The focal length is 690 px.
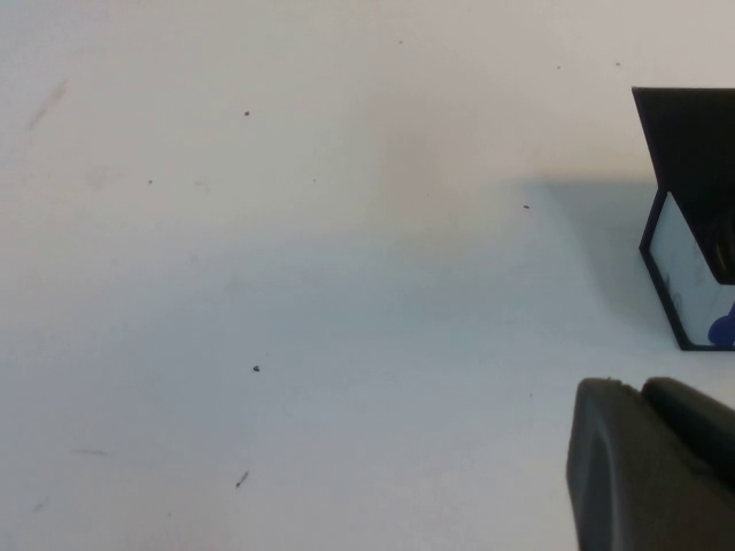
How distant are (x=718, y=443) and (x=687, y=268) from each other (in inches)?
9.46

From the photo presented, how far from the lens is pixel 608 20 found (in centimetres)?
54.9

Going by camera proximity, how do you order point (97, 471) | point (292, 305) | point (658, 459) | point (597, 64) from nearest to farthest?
point (658, 459)
point (97, 471)
point (292, 305)
point (597, 64)

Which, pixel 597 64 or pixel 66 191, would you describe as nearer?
pixel 66 191

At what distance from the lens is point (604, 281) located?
340 mm

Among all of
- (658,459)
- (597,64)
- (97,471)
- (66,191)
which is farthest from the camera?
(597,64)

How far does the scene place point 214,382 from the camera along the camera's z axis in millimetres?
308

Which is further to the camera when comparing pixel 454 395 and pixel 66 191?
pixel 66 191

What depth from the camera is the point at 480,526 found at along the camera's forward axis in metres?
0.252

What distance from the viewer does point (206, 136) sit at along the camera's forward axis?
0.459 meters

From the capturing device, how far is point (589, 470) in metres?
0.085

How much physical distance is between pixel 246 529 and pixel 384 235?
175mm

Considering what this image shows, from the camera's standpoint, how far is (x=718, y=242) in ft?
0.931

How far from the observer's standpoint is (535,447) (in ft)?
0.901

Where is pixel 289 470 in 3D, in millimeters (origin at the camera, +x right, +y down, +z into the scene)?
(-29, 73, 274)

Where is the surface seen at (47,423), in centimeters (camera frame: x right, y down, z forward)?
(-13.4, 5.9, 29.7)

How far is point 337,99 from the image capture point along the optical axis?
48.5 cm

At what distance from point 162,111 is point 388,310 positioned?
0.822ft

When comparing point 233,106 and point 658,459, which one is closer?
point 658,459

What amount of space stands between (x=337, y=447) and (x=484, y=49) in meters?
0.360

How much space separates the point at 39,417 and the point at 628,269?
0.281 m

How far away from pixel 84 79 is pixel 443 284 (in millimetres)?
339

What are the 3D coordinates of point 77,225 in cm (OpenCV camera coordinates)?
(-16.2, -3.4, 39.6)
